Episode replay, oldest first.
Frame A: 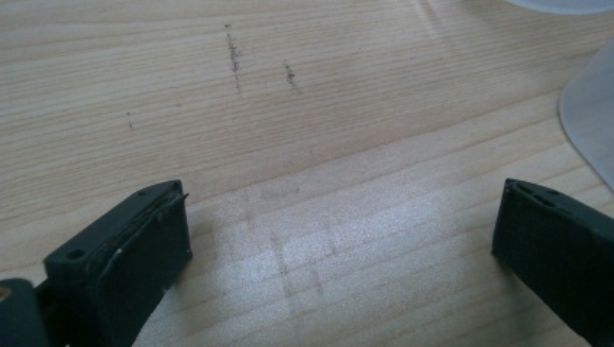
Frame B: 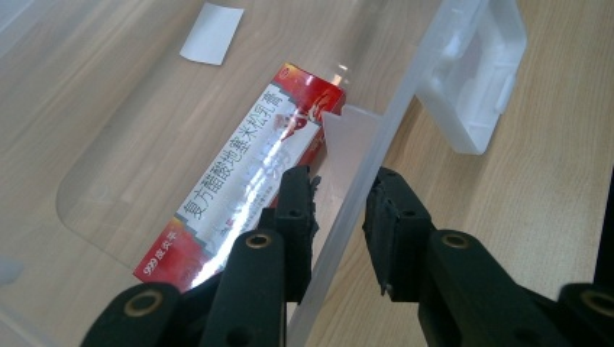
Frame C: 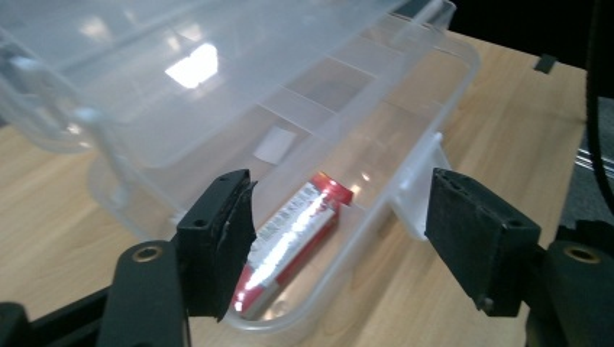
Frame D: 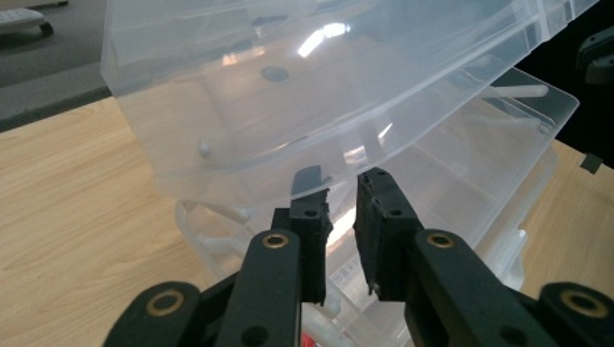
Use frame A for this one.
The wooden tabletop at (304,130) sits 11.8cm from the camera.
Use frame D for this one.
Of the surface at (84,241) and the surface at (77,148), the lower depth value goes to the surface at (84,241).
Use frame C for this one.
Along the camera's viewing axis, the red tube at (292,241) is 26.7cm out.
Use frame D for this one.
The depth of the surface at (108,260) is 28.4cm.
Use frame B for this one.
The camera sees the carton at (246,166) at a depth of 17.8cm.
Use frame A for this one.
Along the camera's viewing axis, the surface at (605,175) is 10.9cm out.
